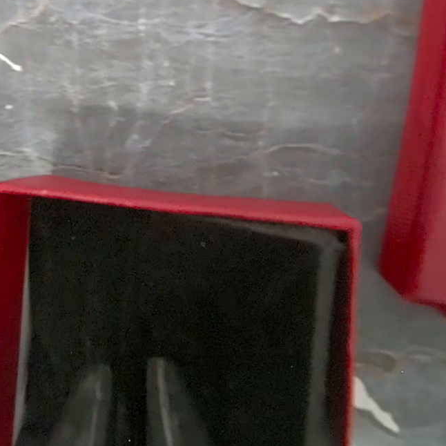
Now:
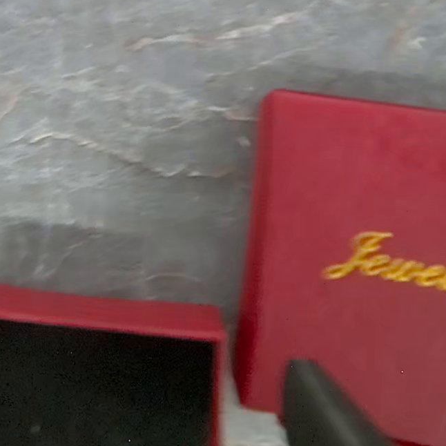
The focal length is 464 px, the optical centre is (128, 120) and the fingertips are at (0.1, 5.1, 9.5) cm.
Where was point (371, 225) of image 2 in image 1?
out of view
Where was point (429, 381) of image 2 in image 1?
out of view
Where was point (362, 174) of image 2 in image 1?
out of view
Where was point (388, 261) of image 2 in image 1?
out of view
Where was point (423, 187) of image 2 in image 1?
out of view
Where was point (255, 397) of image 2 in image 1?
[427, 290]
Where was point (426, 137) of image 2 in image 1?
out of view
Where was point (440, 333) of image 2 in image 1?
out of view
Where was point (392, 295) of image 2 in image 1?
out of view
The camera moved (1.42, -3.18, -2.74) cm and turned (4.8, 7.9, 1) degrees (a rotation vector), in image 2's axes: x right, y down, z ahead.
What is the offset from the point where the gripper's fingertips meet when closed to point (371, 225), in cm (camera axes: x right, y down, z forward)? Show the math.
In image 1: out of view, so can't triangulate
Estimated depth ≈ 12.8 cm
Right of the camera ≈ 6.7 cm
Down from the camera ≈ 2.7 cm
Offset = (right, down, depth) - fingertips = (6.7, 2.7, 12.8) - (0.1, 5.1, 9.5) = (6.6, -2.4, 3.3) cm
Would the fingertips close on that exact spot? no
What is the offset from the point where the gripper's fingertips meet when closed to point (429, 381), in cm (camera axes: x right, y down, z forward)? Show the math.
In image 1: out of view, so can't triangulate
Estimated depth ≈ 12.2 cm
Right of the camera ≈ 8.0 cm
Down from the camera ≈ 6.4 cm
Offset = (right, down, depth) - fingertips = (8.0, 6.4, 12.2) - (0.1, 5.1, 9.5) = (7.9, 1.3, 2.7) cm
Would the fingertips close on that exact spot? no
